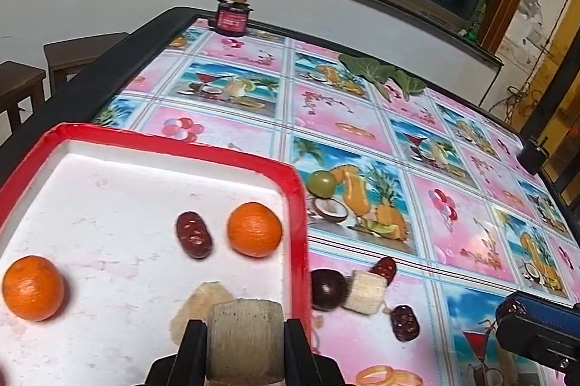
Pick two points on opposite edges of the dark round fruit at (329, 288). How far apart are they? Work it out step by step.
True size ≈ 2.7 cm
Edge pixels: (329, 269), (329, 310)
Size in pixels = 310 − 269 = 41 px
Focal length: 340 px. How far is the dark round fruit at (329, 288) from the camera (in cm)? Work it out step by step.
Distance = focal length × true size ÷ size in pixels = 340 × 2.7 ÷ 41 = 22.4 cm
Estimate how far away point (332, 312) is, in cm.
22.3
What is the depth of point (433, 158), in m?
0.40
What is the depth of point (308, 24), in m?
1.14
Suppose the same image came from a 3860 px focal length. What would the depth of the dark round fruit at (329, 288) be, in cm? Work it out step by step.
Distance = focal length × true size ÷ size in pixels = 3860 × 2.7 ÷ 41 = 254.2 cm
